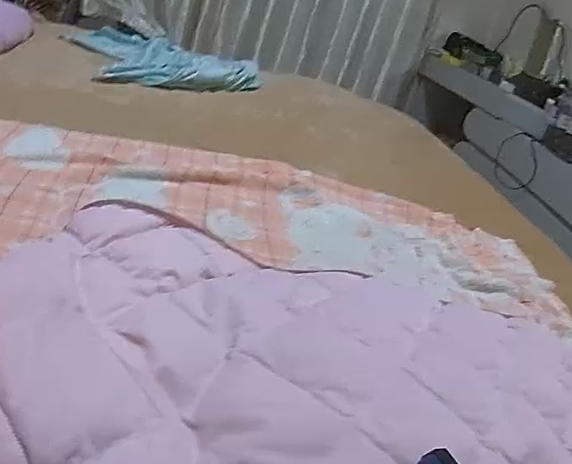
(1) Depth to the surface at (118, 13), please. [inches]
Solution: I'd say 97.2 in.
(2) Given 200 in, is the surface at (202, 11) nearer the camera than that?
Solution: yes
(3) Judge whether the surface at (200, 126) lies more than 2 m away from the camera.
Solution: no
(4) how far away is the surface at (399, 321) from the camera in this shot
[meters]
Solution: That's 0.382 m.
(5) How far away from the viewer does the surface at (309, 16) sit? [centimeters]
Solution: The surface at (309, 16) sits about 278.4 cm away.
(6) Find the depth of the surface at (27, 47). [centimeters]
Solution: 129.5 cm.
